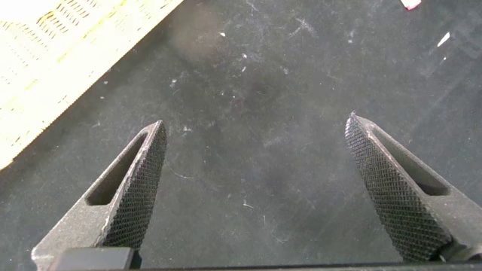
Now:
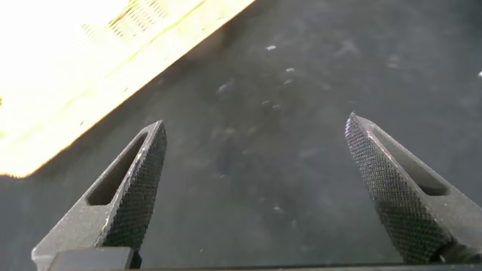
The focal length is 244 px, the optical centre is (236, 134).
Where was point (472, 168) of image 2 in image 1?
[434, 139]
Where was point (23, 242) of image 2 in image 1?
out of view
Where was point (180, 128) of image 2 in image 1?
[132, 131]
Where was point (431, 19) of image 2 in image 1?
out of view
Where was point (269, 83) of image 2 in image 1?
[224, 73]
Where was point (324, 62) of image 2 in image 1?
[280, 45]
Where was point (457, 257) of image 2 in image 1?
on the gripper
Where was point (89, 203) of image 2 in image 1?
on the gripper
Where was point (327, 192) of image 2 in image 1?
[294, 180]
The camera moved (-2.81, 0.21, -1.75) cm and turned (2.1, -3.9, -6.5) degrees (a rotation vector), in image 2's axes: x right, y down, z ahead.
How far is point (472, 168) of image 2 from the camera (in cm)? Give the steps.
Same point in image 1: (434, 139)
Lens distortion: small
Corrected for the turn = (434, 139) rotated by (-2.1, 3.9, 6.5) degrees = (461, 173)
Shift in x = 461 - 472 = -11 px
Pixels from centre = 461 - 236 = 225 px
Depth = (focal length * move right - pixels from centre * move ahead) / shift = (244 * (-2.81) - 225 * (-1.75)) / (-11) = (-685.64 - (-393.75)) / (-11) = -291.89 / (-11) = 26.5 cm
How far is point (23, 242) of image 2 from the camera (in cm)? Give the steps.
Same point in image 1: out of view, so can't triangulate
Estimated depth ≈ 27.5 cm
